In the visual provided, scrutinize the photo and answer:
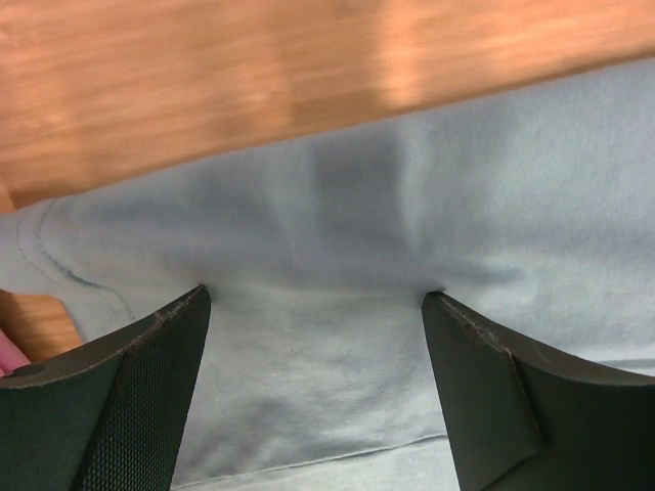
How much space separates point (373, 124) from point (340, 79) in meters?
0.017

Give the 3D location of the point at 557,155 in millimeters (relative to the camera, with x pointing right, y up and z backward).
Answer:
(75, 30, -131)

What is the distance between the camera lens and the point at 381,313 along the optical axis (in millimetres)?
158

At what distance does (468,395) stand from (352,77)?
3.92 inches

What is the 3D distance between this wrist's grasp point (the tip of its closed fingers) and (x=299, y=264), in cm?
1.4

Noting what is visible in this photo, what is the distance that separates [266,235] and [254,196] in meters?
0.015

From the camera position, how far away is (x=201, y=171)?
0.140m

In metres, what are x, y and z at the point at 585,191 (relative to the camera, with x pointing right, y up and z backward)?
(0.088, 0.019, -0.135)

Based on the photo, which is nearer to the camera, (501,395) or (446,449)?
(501,395)

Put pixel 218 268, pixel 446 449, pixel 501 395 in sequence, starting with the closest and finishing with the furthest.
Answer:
pixel 501 395 < pixel 218 268 < pixel 446 449

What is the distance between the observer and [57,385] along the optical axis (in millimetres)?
63

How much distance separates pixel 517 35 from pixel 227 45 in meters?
0.088

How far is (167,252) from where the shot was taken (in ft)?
0.490

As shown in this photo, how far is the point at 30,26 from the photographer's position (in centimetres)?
12.5

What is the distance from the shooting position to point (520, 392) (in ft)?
0.259

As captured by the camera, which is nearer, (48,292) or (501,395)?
(501,395)

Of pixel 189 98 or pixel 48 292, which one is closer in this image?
pixel 189 98

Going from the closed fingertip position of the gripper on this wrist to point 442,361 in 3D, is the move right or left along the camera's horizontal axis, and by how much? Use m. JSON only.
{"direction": "right", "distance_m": 0.040}

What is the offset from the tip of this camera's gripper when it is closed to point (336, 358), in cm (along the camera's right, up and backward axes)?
(0.7, -2.8, -1.8)

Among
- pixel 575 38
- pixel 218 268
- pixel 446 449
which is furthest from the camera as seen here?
pixel 446 449

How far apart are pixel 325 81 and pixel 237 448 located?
16.4 cm

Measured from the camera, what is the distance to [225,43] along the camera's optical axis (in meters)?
0.124

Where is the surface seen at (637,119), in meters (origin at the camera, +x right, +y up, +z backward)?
(0.098, 0.041, -0.126)

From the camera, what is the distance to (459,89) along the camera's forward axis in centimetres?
12.6

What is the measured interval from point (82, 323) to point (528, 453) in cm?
16.8

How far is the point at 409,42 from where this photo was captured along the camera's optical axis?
0.122 metres

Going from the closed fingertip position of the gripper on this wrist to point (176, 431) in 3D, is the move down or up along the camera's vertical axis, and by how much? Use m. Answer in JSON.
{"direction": "down", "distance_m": 0.035}
